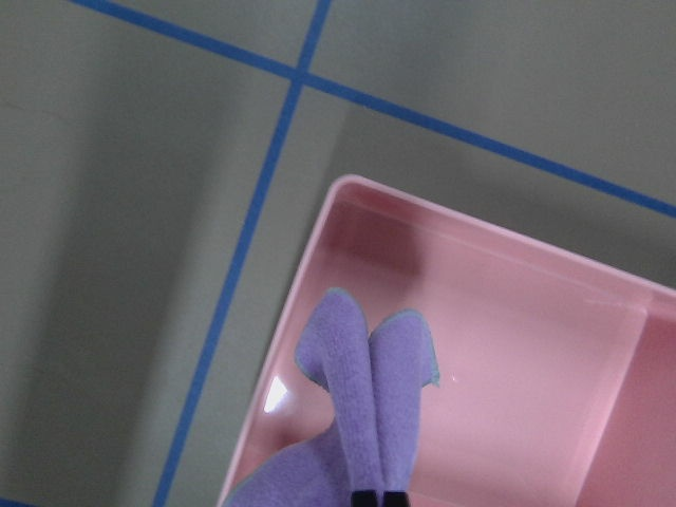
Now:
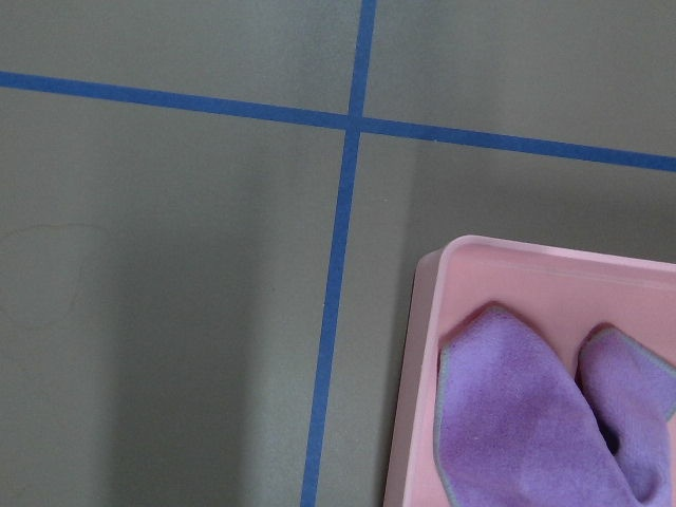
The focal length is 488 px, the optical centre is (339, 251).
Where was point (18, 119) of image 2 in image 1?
[7, 6]
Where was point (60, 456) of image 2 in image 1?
out of view
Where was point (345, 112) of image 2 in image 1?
[294, 65]
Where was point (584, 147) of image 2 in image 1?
[482, 139]
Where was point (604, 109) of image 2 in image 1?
[505, 111]
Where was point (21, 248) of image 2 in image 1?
out of view
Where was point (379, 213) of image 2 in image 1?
[305, 157]
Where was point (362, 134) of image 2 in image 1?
[305, 87]
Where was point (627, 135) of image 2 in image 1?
[518, 137]
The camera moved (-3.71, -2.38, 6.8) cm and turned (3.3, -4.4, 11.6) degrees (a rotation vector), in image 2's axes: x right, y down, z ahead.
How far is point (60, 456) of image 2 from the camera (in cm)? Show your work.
Same point in image 1: out of view, so can't triangulate
Estimated depth ≈ 32.7 cm
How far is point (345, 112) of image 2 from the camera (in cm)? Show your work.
Same point in image 1: (294, 65)
Lens distortion: small
With the camera's turn undone = (294, 65) rotated by (-3.3, 4.4, -11.6) degrees = (299, 106)
Disparity in x = 299 - 345 = -46 px
Pixels from centre = 299 - 339 = -40 px
Depth = (focal length · move right - pixels from centre · move ahead) / disparity = (488 · (-3.71) - (-40) · 6.8) / (-46) = (-1810.48 - (-272)) / (-46) = -1538.48 / (-46) = 33.4 cm
